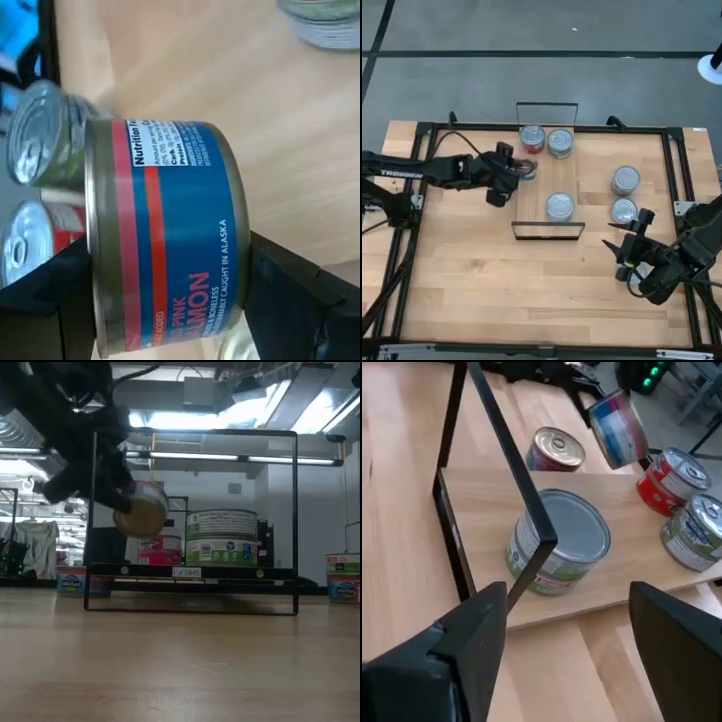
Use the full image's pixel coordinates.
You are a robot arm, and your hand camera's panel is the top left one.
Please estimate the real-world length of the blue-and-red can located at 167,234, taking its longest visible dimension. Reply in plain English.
Tip to tip, the blue-and-red can located at 167,234 measures about 6.8cm.
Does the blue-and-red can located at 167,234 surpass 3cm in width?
yep
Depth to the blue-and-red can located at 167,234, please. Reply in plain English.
The depth of the blue-and-red can located at 167,234 is 8.5cm.
